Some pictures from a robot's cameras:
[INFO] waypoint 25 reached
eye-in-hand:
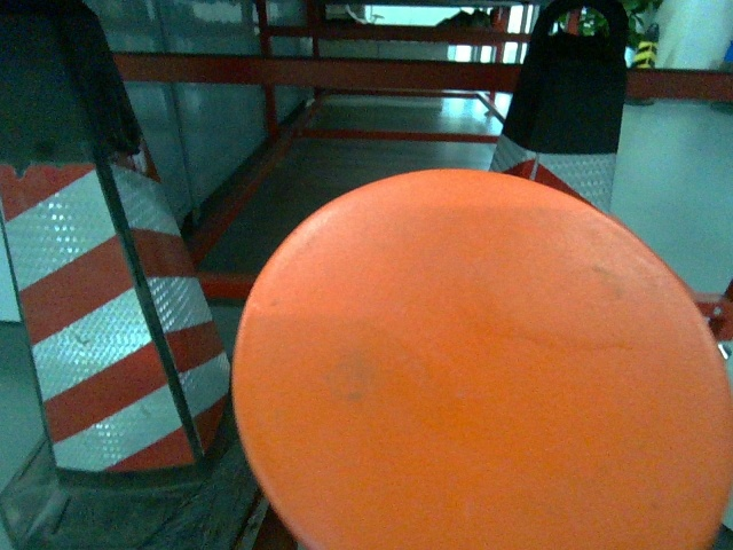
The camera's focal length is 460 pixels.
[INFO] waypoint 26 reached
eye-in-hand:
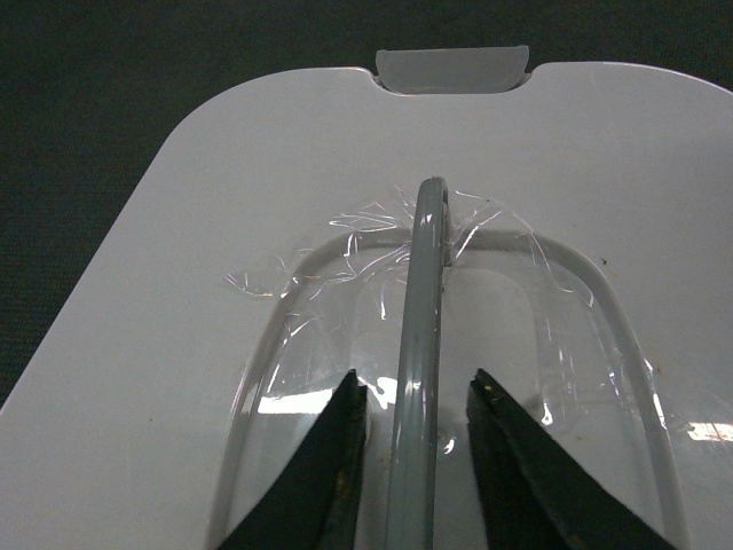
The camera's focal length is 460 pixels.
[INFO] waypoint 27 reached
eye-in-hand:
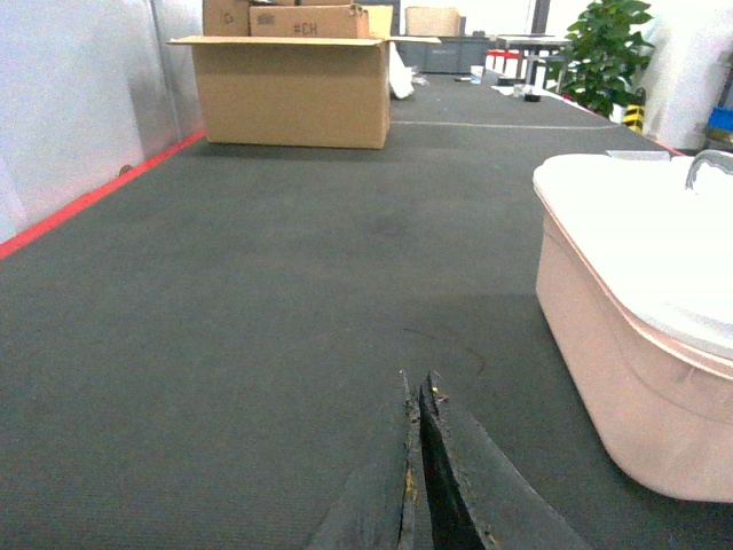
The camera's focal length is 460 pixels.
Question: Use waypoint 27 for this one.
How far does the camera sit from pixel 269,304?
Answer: Approximately 53.8 cm.

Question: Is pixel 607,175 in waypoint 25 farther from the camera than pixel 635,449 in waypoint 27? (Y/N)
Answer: Y.

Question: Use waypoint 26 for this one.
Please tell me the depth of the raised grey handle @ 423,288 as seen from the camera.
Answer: Approximately 9.4 cm.

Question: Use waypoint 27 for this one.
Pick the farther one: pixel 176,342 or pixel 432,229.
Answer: Pixel 432,229.

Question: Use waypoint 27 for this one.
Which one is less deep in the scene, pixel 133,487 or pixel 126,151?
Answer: Pixel 133,487.

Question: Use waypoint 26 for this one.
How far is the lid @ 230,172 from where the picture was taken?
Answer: Approximately 17.5 cm.

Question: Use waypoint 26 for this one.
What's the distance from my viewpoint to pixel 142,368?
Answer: Approximately 12.5 cm.

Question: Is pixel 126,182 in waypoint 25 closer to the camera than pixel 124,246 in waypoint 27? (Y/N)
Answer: Y.

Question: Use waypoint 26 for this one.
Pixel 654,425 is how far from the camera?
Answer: Approximately 10.5 cm.

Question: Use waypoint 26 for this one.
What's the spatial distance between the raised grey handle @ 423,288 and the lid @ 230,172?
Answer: Approximately 11.2 cm.

